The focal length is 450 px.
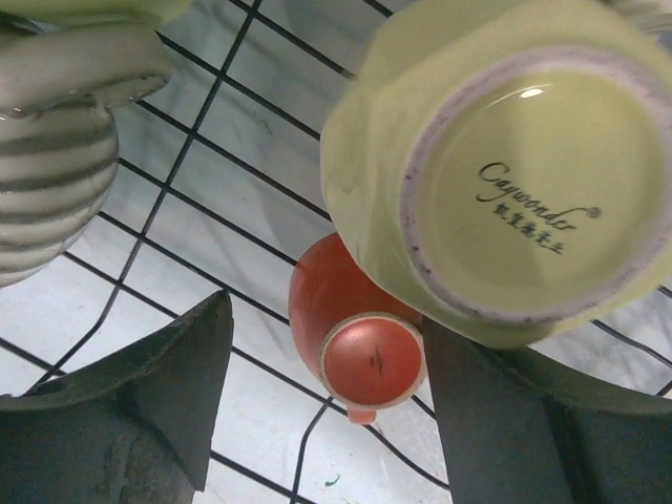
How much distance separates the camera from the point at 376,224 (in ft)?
0.268

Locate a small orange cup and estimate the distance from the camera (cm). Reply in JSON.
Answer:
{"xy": [360, 341], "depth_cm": 14.8}

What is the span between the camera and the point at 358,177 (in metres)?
0.086

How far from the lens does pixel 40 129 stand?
0.128 m

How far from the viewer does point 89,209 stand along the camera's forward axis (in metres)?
0.163

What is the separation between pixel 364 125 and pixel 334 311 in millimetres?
85

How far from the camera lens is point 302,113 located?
190 mm

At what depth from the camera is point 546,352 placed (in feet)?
0.764

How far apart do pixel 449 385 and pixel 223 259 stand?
0.455 feet

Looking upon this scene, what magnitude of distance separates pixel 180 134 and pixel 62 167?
6.4 cm

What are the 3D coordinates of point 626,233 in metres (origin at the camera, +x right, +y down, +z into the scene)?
(0.051, -0.003, 0.079)

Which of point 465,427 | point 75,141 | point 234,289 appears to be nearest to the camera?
point 465,427

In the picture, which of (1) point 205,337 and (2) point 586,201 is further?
(1) point 205,337

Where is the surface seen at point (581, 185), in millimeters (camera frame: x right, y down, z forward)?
(42, -11, 77)

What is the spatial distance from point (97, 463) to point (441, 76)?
3.04 inches

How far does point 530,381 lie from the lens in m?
0.080

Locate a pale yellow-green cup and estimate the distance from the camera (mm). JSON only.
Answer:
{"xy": [523, 179], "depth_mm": 78}

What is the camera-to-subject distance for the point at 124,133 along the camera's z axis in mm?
197

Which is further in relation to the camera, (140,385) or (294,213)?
(294,213)
